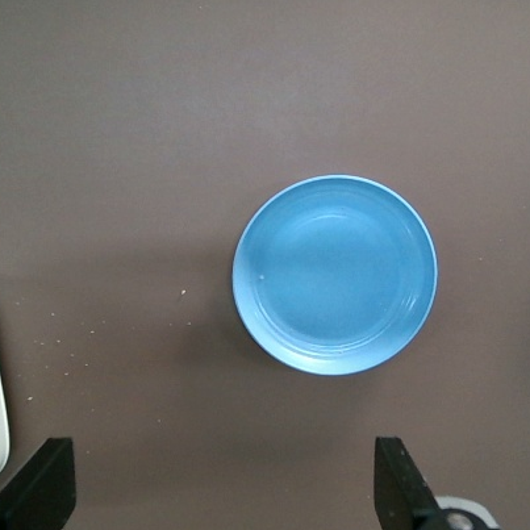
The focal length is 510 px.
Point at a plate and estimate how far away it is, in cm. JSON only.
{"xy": [334, 262], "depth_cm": 51.0}
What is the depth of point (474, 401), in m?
0.546
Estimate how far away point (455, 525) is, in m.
0.102
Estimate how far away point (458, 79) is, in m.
0.488
